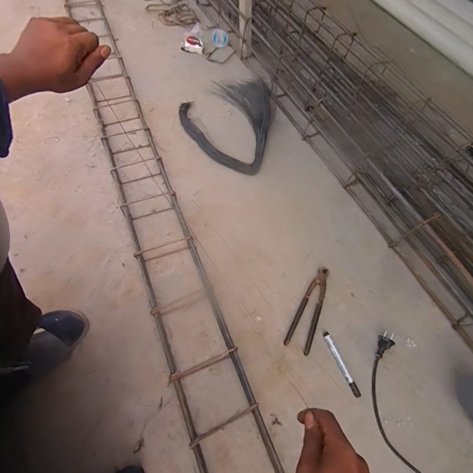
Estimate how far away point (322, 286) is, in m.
0.684
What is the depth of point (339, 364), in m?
0.625
